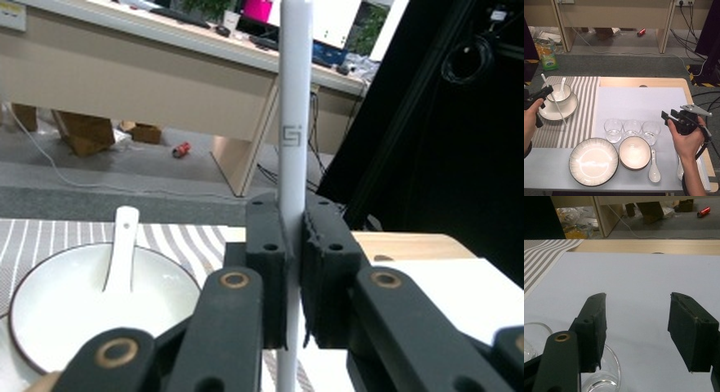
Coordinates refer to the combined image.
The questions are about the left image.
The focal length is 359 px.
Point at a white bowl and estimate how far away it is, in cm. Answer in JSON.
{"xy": [73, 310], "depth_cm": 22.9}
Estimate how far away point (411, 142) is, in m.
1.549
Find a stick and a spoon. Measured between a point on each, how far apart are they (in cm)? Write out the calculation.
Stick: at (294, 99), depth ≈ 8.9 cm
Spoon: at (121, 248), depth ≈ 26.1 cm
Gap across the image ≈ 12.5 cm
Depth gap = 26.1 − 8.9 = 17.2 cm
Straight-line distance = √(gap across the image² + depth gap²) = √(12.5² + 17.2²) = 21.3 cm
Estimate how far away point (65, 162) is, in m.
1.735
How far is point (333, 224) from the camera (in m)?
0.090
